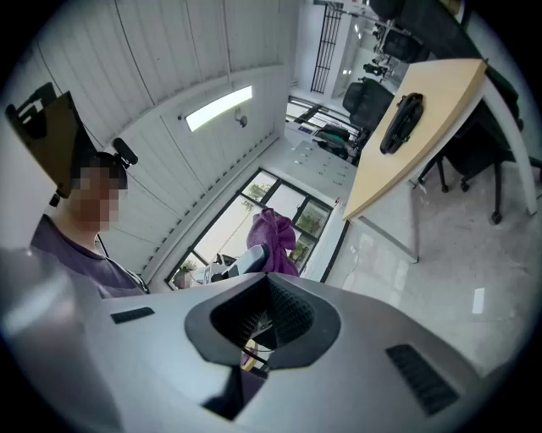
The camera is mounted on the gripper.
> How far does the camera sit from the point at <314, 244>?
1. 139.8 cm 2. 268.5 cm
2. 268.5 cm
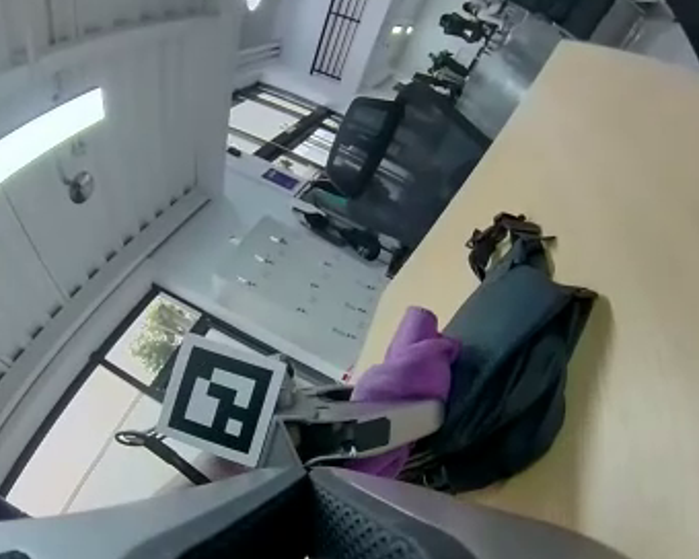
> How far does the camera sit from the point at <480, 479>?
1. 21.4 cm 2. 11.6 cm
1. 21.4 cm
